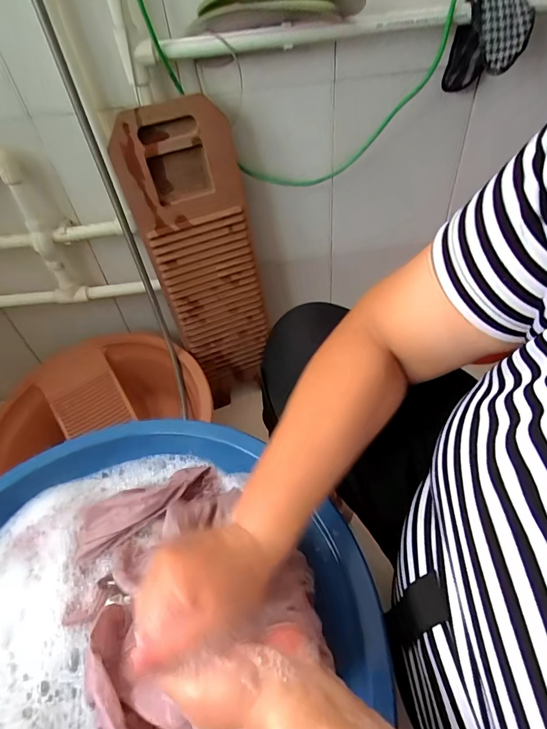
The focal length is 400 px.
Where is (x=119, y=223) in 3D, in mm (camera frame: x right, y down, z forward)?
(-291, -265, 772)

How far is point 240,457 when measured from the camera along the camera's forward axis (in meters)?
0.49

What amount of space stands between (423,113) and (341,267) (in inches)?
12.56

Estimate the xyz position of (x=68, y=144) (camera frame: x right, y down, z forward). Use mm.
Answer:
(-342, -366, 683)

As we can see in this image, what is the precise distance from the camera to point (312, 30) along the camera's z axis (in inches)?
22.44

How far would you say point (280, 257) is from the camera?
87.8 centimetres

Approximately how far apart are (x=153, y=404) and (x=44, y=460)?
593 millimetres

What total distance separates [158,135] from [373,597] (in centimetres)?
68.0

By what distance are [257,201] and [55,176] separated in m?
0.36

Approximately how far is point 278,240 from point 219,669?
29.72 inches

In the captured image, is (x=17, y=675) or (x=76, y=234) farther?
(x=76, y=234)

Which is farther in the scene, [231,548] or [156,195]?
[156,195]

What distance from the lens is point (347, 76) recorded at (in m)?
0.66

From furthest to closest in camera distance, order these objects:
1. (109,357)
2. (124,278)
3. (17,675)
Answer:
(109,357) > (124,278) > (17,675)

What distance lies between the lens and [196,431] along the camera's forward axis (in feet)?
1.67

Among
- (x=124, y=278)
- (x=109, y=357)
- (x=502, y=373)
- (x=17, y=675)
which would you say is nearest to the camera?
(x=502, y=373)

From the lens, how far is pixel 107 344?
0.96m

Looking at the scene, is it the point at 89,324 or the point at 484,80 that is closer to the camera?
the point at 484,80

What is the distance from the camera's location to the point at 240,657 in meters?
0.24

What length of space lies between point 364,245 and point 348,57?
0.34m

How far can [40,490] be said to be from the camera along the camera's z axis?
0.50 meters

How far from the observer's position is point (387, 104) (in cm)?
73.0

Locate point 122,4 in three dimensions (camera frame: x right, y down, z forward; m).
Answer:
(-0.189, -0.450, 0.513)
